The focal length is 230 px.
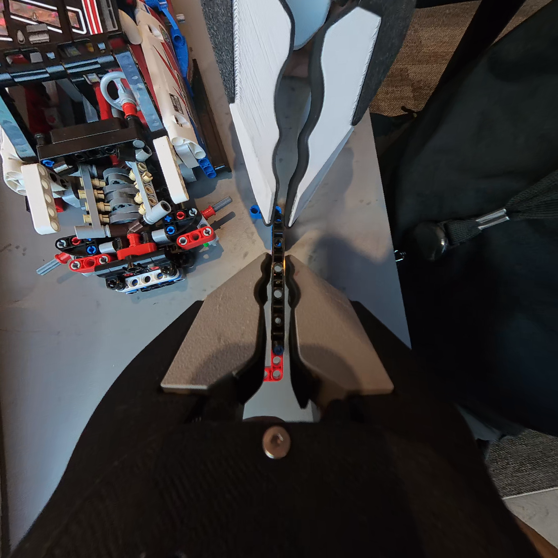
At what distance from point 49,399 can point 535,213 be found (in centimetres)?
30.2

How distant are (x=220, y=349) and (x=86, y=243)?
0.128 metres

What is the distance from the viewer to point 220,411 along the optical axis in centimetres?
5.8

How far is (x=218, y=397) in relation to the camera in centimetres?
6.4

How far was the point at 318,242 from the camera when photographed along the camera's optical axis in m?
0.182

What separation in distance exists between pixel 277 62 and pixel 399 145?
15.0cm

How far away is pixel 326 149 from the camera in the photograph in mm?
125

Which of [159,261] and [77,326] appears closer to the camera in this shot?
[159,261]

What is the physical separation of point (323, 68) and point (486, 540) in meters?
0.156

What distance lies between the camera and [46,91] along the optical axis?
176 mm

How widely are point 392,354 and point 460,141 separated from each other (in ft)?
0.545

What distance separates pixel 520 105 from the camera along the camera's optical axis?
0.136m

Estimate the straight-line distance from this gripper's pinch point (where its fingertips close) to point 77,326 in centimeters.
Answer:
14.6

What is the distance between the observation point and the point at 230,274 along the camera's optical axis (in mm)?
174

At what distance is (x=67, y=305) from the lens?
162 mm

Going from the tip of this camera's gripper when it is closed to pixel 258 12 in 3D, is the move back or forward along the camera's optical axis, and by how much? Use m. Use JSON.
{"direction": "back", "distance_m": 0.057}

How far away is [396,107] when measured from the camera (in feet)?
3.297

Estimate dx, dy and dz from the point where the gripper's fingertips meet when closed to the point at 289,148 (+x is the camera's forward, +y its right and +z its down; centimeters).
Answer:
(4.0, 0.9, -9.2)

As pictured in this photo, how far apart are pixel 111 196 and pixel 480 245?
0.230 meters

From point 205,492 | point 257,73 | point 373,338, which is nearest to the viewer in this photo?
point 205,492

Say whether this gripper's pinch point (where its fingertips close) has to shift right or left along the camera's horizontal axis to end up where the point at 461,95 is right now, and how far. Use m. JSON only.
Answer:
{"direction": "right", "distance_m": 0.129}

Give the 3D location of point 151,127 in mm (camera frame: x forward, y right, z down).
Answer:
(135, -73, -87)

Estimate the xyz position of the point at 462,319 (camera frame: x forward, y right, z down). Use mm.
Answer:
(161, 126, 28)

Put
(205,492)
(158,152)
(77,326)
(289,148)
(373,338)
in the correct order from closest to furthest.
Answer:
(205,492), (373,338), (158,152), (77,326), (289,148)

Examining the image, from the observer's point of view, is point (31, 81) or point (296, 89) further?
point (296, 89)

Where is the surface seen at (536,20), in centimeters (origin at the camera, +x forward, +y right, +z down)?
(14.6, 16.1, -16.1)

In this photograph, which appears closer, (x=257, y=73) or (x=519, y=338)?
(x=257, y=73)
